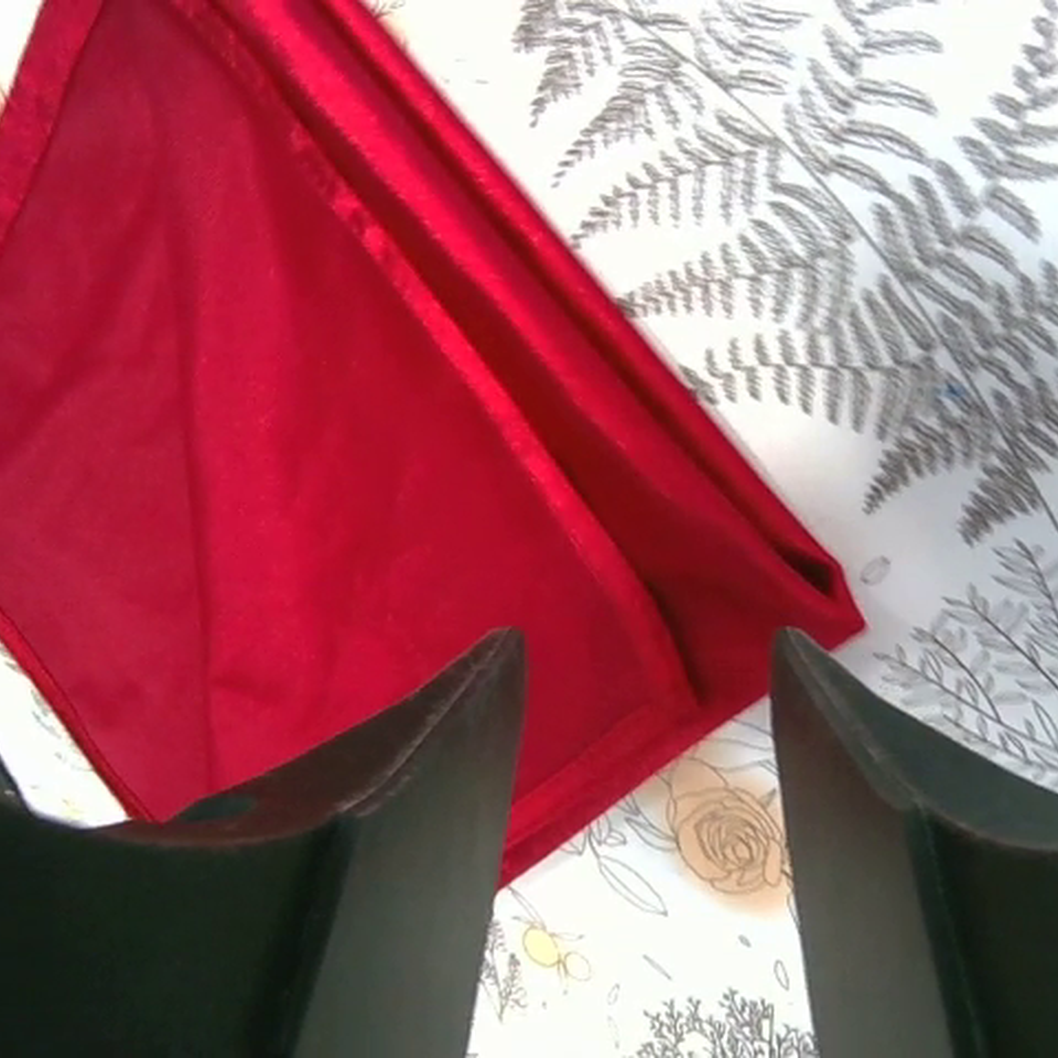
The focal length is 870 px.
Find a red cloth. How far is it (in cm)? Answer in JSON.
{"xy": [303, 417], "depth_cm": 21.4}
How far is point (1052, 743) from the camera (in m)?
0.165
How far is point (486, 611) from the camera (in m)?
0.206
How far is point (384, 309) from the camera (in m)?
0.198
